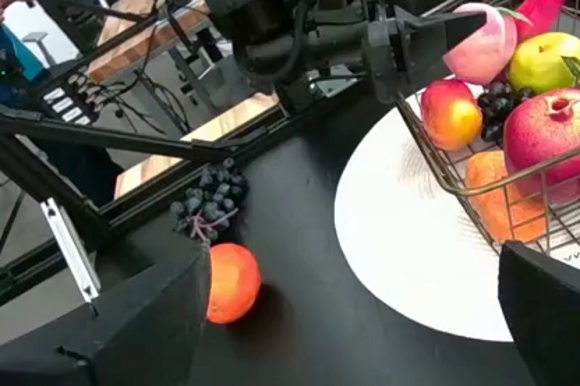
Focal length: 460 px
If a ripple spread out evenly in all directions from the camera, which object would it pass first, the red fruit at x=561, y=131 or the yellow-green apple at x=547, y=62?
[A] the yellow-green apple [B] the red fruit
[B] the red fruit
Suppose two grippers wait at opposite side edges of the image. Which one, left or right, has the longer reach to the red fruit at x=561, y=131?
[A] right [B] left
[B] left
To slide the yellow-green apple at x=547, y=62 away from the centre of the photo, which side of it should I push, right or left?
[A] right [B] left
[B] left
